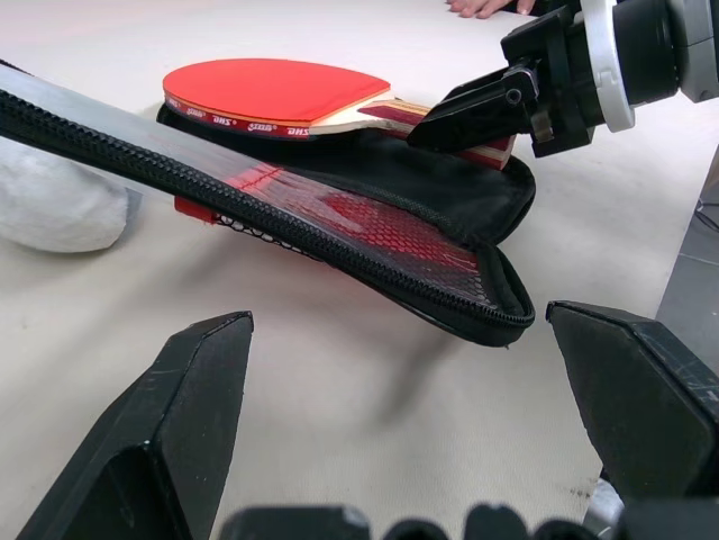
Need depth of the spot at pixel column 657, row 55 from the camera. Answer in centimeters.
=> About 18.5 cm
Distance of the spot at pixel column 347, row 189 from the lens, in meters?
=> About 0.186 m
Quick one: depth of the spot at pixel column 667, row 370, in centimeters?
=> About 6.6 cm
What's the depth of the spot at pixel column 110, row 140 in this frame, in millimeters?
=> About 96 mm
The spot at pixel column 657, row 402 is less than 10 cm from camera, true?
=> Yes
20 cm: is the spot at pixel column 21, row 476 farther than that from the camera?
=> No
